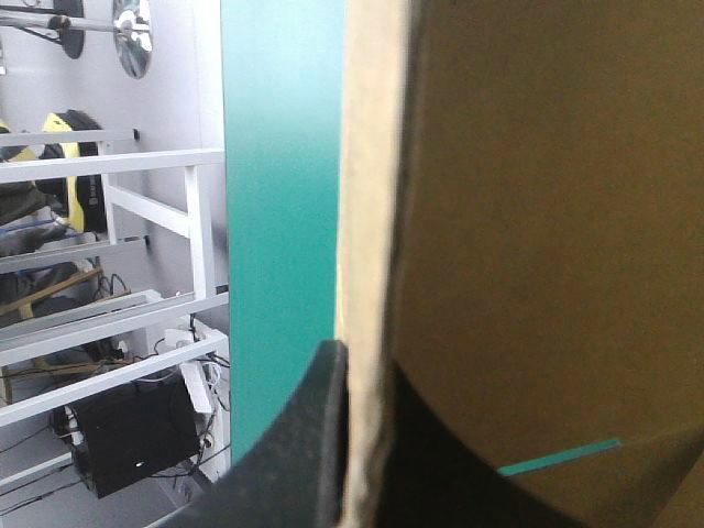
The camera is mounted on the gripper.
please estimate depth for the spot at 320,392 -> 9.2 centimeters.
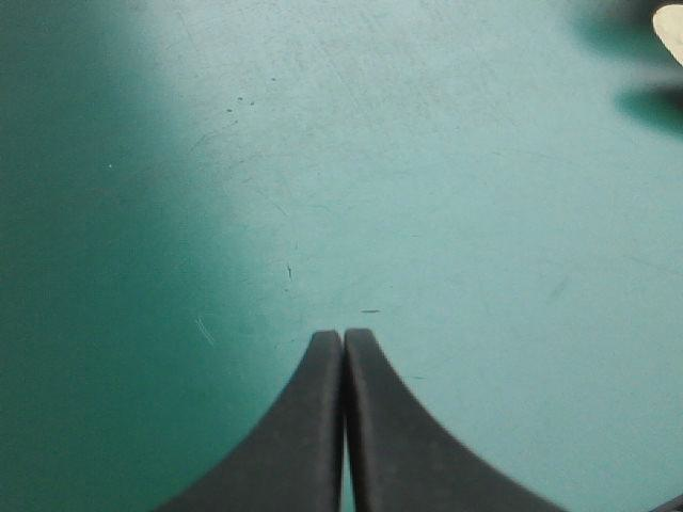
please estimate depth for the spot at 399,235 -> 28.8 centimeters.
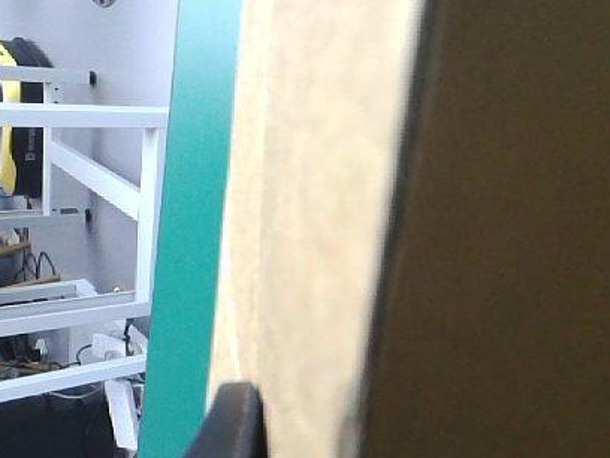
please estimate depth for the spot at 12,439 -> 283.7 centimeters.
